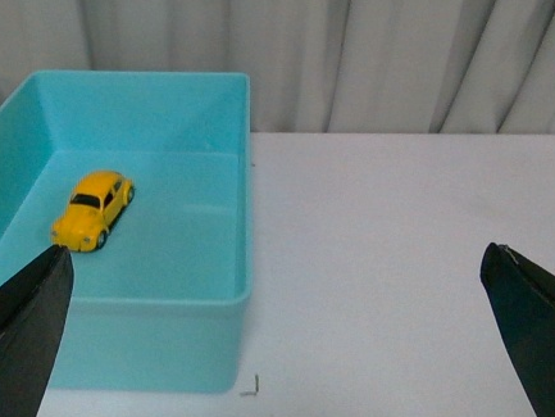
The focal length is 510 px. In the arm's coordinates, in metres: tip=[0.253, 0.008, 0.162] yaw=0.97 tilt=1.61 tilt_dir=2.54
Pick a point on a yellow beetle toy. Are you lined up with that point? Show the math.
Yellow beetle toy: pixel (94, 208)
Where the gripper would land if lowered straight down: below the picture
Error right in the picture: about -0.118 m
Error up in the picture: about 0.295 m
Picture right, in the arm's axes = (cos(yaw), sin(yaw)) = (cos(0.97), sin(0.97)) = (0.565, 0.825)
Picture up, in the arm's axes = (-sin(yaw), cos(yaw)) = (-0.825, 0.565)
Move = error right * picture right + error up * picture up = -0.118 * (0.565, 0.825) + 0.295 * (-0.825, 0.565) = (-0.310, 0.069) m
New position = tip + move = (0.253, 0.008) + (-0.310, 0.069) = (-0.057, 0.077) m
Length of the move = sqrt((-0.310)^2 + 0.069^2) = 0.318 m
Lined up (within 0.02 m)? 0.318 >= 0.02, so no
